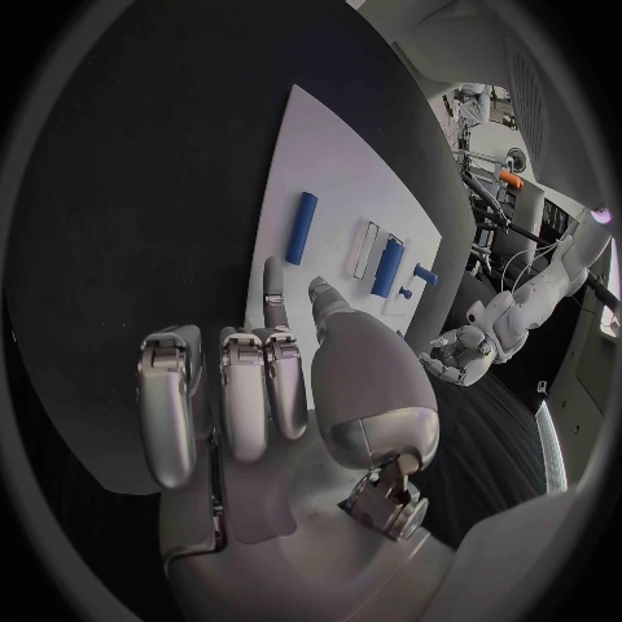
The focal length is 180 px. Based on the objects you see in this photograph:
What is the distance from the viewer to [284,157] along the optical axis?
122mm

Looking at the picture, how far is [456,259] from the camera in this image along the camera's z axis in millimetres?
449

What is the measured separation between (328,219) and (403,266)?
16.5 centimetres

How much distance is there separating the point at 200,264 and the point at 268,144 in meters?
0.097

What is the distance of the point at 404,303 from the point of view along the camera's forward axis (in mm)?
316

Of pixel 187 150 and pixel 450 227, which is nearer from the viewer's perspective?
pixel 187 150

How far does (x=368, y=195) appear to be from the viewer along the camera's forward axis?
0.580 ft

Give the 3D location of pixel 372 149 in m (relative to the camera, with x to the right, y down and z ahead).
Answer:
(0.074, -0.146, 0.157)

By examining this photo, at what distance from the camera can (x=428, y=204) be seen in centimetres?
25.1

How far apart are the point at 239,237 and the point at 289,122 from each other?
9.0 cm

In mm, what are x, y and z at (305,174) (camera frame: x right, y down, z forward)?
(-1, -97, 136)

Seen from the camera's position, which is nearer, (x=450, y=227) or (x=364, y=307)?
(x=364, y=307)

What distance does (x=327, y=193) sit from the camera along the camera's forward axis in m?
0.154

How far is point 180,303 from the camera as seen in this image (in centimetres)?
12.9

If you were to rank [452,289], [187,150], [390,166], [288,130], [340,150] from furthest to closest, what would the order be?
[452,289] > [390,166] > [340,150] > [288,130] > [187,150]

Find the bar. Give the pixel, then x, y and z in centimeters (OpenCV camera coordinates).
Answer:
(301, 227), at (-0.5, -5.6, 13.9)

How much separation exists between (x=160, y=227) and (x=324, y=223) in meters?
0.148

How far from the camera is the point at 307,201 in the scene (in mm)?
133
